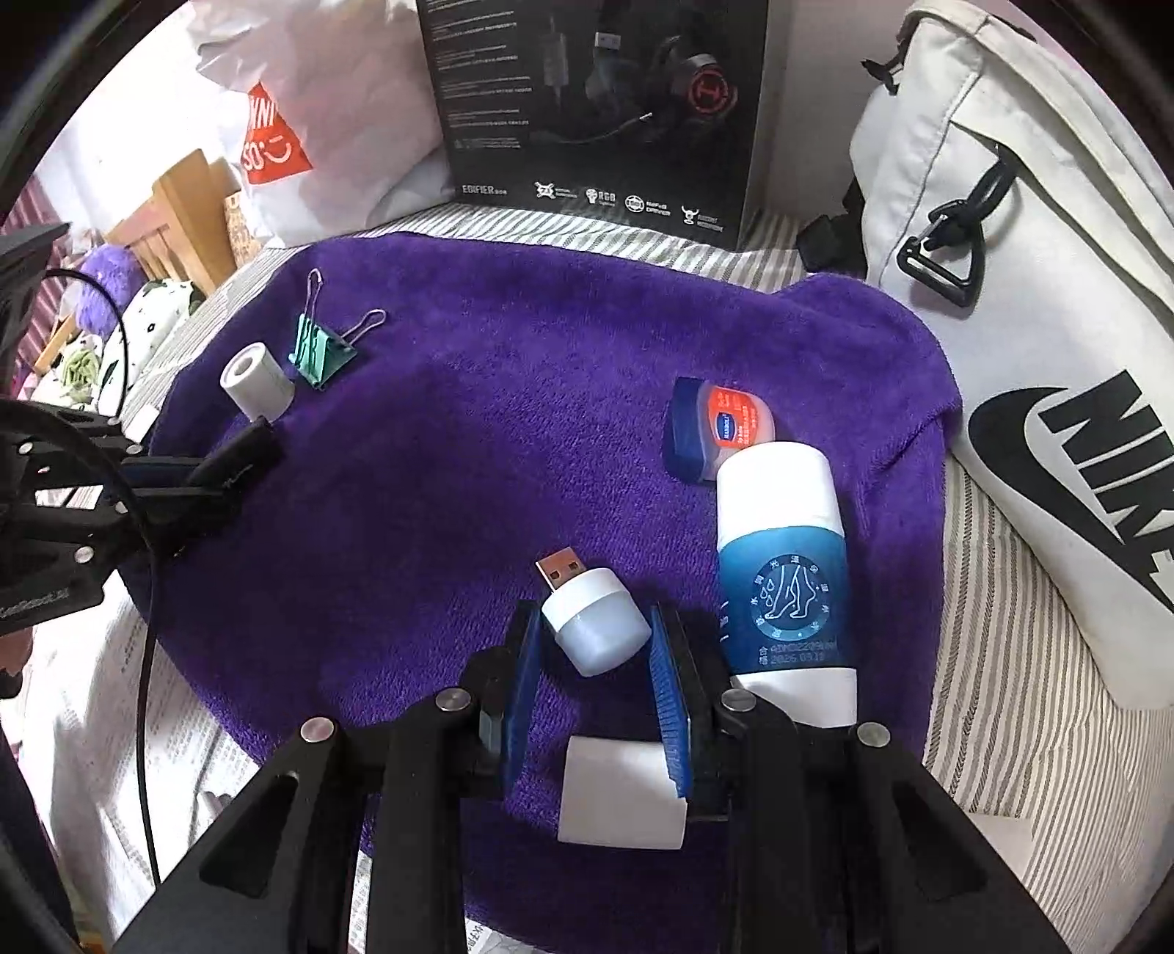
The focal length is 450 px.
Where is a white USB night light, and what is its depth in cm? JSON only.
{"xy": [595, 619], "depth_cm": 10.8}
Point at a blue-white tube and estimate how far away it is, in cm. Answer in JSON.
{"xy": [784, 579], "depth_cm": 9.7}
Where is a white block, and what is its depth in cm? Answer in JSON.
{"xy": [624, 792], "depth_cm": 8.3}
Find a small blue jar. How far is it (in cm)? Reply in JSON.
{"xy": [713, 430], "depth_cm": 13.6}
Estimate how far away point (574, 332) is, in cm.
18.1
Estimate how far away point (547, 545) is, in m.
0.14
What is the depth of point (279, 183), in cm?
20.1
